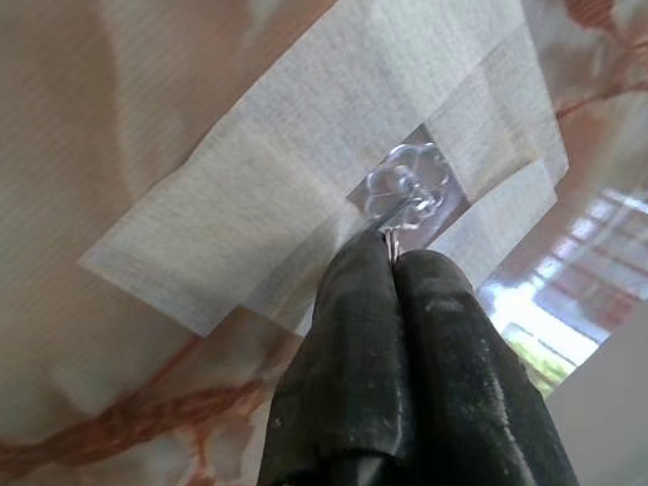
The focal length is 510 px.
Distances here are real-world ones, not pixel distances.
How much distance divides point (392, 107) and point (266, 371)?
7.5 cm

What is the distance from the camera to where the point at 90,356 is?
0.104 meters

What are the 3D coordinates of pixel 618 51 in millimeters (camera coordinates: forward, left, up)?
(138, -84, 54)

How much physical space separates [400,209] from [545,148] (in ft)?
0.170

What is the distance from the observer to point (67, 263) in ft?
0.300

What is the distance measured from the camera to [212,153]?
0.093m

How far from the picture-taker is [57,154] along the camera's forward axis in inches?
3.23

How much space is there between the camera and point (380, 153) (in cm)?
11.1

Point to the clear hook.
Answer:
(406,189)

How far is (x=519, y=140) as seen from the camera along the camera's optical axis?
13.3 centimetres

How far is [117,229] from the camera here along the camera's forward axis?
3.64 inches

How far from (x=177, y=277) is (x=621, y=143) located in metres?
0.148

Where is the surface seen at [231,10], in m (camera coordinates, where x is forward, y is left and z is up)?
(0.083, 0.015, 0.039)

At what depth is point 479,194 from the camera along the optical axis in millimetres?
135

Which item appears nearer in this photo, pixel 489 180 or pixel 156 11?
pixel 156 11

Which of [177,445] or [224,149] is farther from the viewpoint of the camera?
[177,445]

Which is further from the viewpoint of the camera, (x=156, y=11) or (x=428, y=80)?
(x=428, y=80)
